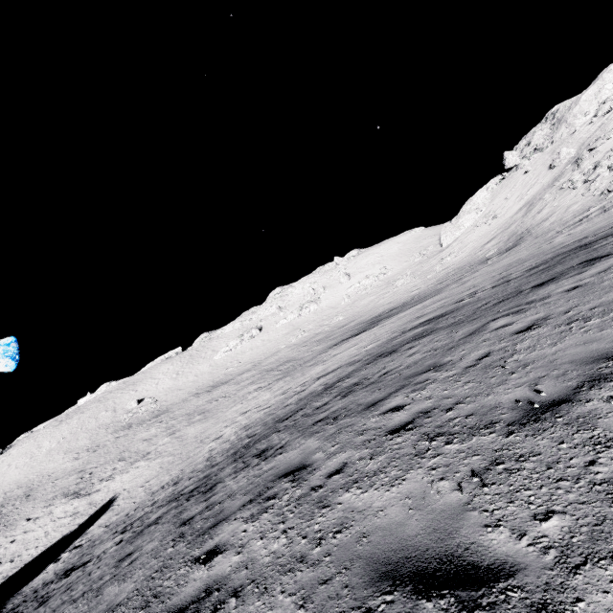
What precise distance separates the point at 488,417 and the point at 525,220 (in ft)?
145

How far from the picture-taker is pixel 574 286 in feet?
28.2

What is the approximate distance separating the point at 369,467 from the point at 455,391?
2.36 meters

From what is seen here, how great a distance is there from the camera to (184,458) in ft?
81.1

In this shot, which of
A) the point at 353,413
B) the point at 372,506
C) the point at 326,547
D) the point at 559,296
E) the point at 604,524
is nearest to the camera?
the point at 604,524

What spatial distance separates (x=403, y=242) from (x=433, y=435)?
249 ft

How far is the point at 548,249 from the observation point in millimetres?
20938

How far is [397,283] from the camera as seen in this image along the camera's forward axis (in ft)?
184

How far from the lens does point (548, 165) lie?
4491cm

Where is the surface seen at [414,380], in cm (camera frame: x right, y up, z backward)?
(267, -184, -759)

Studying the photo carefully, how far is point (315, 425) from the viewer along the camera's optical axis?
8.82 meters

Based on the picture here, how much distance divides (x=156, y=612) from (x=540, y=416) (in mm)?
5543

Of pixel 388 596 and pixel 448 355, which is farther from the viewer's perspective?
pixel 448 355

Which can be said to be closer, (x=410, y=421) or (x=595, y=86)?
(x=410, y=421)

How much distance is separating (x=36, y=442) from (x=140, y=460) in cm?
4653

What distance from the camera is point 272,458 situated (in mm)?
8250

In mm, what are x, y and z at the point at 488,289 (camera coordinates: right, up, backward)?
(9521, 879, -16078)

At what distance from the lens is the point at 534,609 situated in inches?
74.9

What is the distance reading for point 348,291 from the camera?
6762cm

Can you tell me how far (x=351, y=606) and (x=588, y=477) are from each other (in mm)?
2280

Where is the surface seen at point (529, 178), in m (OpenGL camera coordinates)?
(34.69, 19.92, -47.75)

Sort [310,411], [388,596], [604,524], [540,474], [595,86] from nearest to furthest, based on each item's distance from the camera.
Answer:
[604,524] < [388,596] < [540,474] < [310,411] < [595,86]

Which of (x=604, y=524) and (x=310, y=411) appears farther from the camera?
(x=310, y=411)
